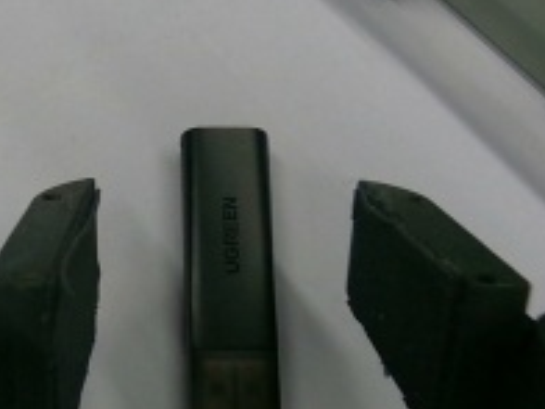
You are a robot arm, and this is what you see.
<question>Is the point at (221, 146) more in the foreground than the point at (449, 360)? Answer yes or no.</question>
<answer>no</answer>
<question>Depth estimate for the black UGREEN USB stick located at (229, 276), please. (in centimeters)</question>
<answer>About 11.3 centimetres.</answer>
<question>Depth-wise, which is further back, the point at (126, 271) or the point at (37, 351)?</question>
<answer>The point at (126, 271), it's more distant.</answer>
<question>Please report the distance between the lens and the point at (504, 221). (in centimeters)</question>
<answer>About 13.9 centimetres from the camera.</answer>
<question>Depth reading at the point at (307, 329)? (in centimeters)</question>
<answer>Somewhere near 12.1 centimetres.</answer>
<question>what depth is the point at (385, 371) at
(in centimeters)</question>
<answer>That's 12.1 centimetres.</answer>
